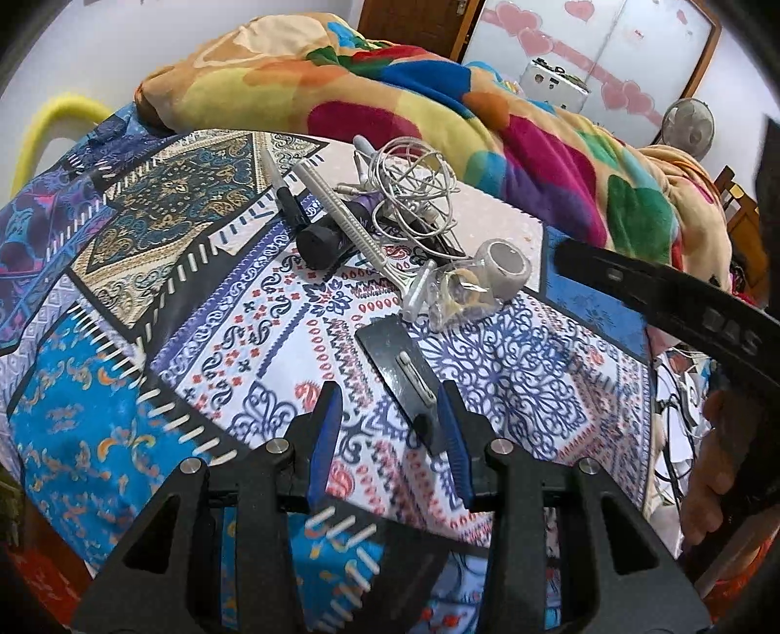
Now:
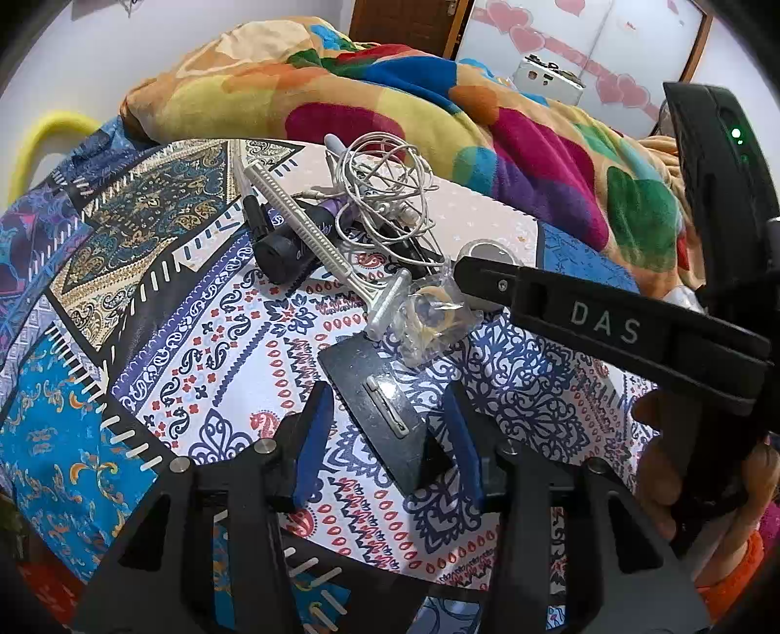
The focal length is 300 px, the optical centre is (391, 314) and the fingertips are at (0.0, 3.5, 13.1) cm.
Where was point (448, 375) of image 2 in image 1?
[466, 354]
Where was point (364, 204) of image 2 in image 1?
[398, 202]
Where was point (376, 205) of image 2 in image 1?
[406, 203]
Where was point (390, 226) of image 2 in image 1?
[420, 222]
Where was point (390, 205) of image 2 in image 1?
[419, 204]
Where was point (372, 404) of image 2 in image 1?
[404, 376]
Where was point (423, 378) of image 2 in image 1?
[446, 356]
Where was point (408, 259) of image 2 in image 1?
[436, 252]
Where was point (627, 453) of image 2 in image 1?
[619, 433]
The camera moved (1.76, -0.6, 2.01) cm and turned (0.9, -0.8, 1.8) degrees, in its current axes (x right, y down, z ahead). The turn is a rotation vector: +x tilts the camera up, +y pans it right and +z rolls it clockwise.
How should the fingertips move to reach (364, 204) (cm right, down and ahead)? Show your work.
In image 1: (398, 202)
Lens distortion: small
With the camera's turn undone = (398, 202) rotated by (-0.9, 0.8, -1.8) degrees = (399, 207)
Parallax in x = 399 - 364 = 35 px
Pixels from centre = 399 - 391 = 8 px
Depth = (focal length · move right - pixels from centre · move ahead) / parallax = (300 · 1.76 - 8 · 2.01) / 35 = (528 - 16.08) / 35 = 511.92 / 35 = 14.6 cm
Right of the camera ≈ -1.4 cm
Down from the camera ≈ -5.6 cm
Offset = (right, down, depth) - fingertips = (-1.4, -5.6, 14.6) - (0.0, 3.5, 13.1) = (-1.4, -9.1, 1.5) cm
Between the fingers? no
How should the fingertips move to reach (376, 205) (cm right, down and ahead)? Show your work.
In image 1: (406, 203)
Lens distortion: small
With the camera's turn undone = (406, 203) rotated by (-0.9, 0.8, -1.8) degrees = (407, 208)
Parallax in x = 407 - 376 = 31 px
Pixels from centre = 407 - 391 = 16 px
Depth = (focal length · move right - pixels from centre · move ahead) / parallax = (300 · 1.76 - 16 · 2.01) / 31 = (528 - 32.16) / 31 = 495.84 / 31 = 16.0 cm
Right of the camera ≈ -0.8 cm
Down from the camera ≈ -6.1 cm
Offset = (right, down, depth) - fingertips = (-0.8, -6.1, 16.0) - (0.0, 3.5, 13.1) = (-0.8, -9.6, 2.9) cm
Between the fingers? no
